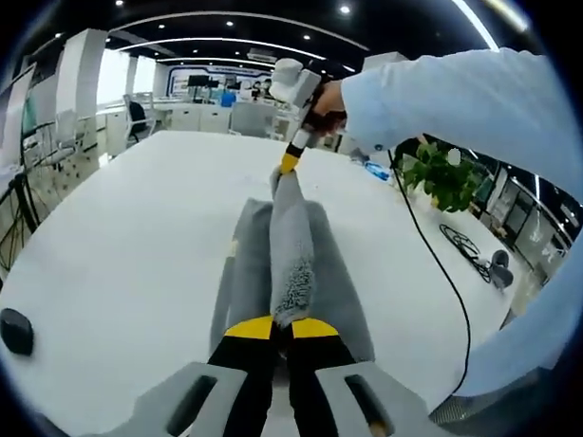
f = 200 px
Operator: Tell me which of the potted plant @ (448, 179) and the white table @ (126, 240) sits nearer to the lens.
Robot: white table
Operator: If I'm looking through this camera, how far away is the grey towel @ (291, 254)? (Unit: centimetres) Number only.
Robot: 13.5
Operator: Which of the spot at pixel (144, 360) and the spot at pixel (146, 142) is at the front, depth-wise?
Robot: spot at pixel (144, 360)
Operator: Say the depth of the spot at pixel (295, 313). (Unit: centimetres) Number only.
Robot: 10.3
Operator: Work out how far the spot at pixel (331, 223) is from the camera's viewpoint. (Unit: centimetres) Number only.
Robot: 43.2
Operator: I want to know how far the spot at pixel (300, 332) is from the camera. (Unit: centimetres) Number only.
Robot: 8.2
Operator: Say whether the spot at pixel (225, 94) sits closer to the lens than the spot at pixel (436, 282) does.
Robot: No
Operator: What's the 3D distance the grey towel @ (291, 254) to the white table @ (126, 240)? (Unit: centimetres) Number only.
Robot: 27.7
